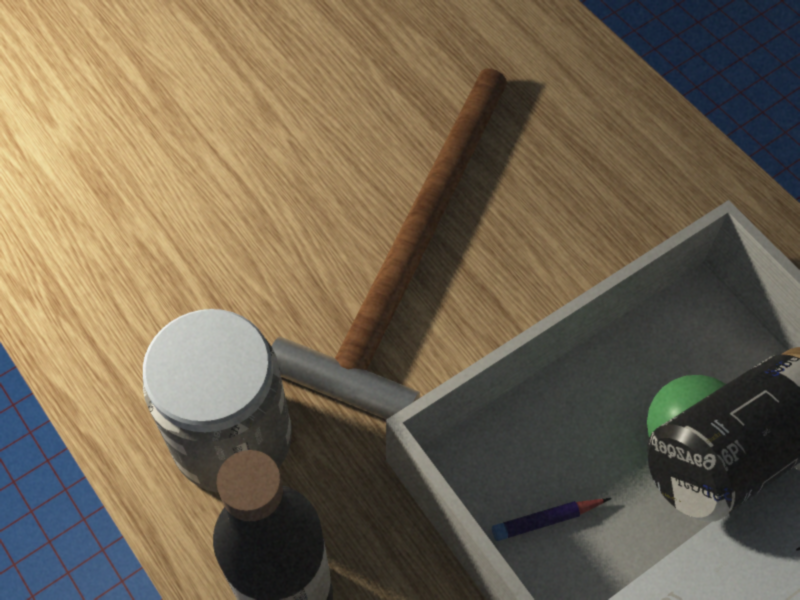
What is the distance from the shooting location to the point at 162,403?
65.3 centimetres

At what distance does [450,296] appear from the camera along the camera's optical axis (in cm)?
83.1

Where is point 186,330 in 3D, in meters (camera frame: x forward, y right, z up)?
(0.677, -0.133, -0.019)

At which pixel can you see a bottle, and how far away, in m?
(268,534), 0.548 m

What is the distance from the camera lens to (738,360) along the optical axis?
0.803m

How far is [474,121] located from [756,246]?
245 millimetres

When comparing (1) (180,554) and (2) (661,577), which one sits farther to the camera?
(1) (180,554)

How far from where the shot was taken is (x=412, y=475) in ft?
2.360

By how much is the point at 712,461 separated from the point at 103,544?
1.084 meters

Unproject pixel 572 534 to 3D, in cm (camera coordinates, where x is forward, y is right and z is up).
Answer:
(74.0, 11.7, -15.9)

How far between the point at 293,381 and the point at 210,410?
0.457 feet

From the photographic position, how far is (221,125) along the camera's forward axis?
0.906 meters

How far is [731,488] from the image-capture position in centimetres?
62.3

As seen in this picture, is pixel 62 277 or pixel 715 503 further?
pixel 62 277

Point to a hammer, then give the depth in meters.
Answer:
(394, 275), 0.810 meters

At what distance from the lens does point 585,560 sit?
28.78 inches

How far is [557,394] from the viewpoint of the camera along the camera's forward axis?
2.589 ft

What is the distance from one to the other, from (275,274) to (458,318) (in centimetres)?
14.5

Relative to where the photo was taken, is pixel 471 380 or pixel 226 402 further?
pixel 471 380
